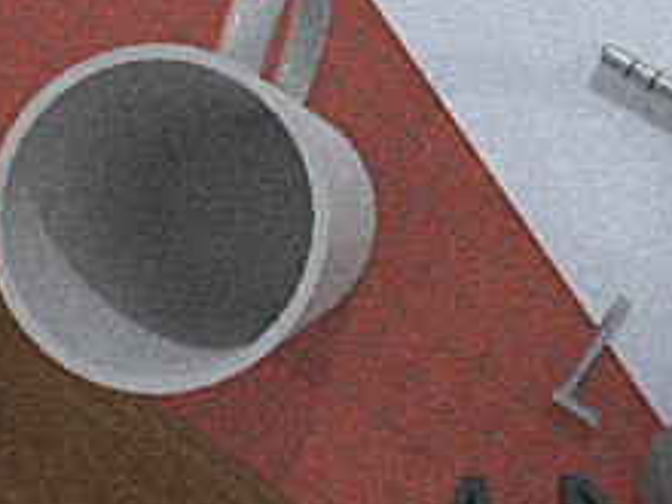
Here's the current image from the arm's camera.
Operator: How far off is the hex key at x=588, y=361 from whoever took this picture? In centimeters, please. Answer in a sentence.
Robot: Its depth is about 26 centimeters.
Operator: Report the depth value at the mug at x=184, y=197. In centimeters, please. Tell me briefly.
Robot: About 28 centimeters.
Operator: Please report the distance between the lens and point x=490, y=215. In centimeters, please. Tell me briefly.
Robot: Maybe 27 centimeters.
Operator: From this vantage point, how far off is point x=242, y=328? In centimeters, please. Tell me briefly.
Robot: 26 centimeters or so.
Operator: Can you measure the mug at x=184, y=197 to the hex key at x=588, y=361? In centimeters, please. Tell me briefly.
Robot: About 13 centimeters, straight-line.
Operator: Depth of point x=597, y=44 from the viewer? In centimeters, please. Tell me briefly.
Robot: Roughly 26 centimeters.
